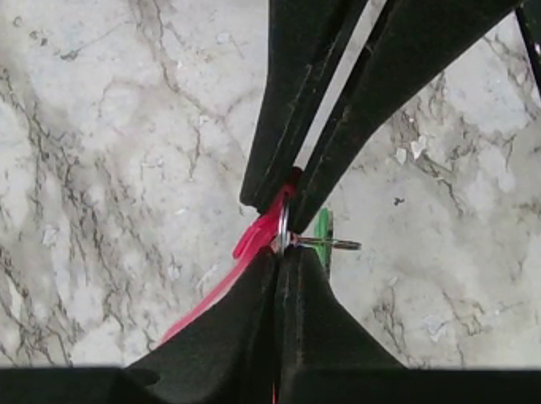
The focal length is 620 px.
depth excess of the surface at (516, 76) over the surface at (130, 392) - 30 centimeters
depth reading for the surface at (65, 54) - 35 centimeters
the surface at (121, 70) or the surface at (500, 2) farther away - the surface at (121, 70)
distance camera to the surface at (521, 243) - 32 centimeters
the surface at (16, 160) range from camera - 34 centimeters
